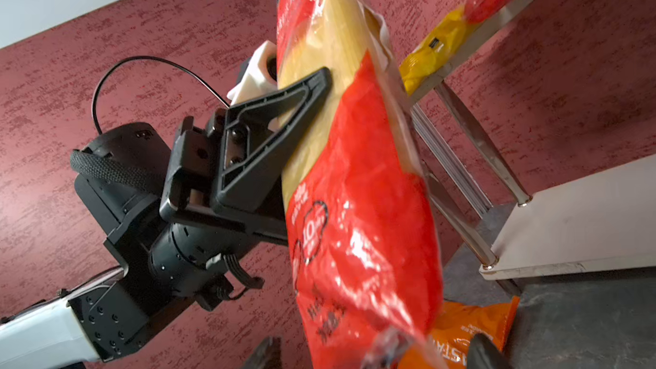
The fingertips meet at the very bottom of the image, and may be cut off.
Question: What advance is still needed to bring the fingertips level with the orange macaroni bag located at [462, 320]?
Answer: about 27 cm

Question: Which direction, left or right, aligns the end effector with the orange macaroni bag located at [462, 320]?
Answer: right

